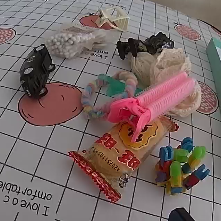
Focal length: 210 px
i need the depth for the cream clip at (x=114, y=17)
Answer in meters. ~0.336 meters
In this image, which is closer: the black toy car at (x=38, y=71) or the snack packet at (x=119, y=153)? the snack packet
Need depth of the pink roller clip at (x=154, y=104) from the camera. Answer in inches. ~7.0 inches
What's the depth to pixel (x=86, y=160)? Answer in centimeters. ~17.1 centimeters
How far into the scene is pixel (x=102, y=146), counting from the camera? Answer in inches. ~6.7 inches
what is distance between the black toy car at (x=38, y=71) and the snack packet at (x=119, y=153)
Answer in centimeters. ~12.4 centimeters
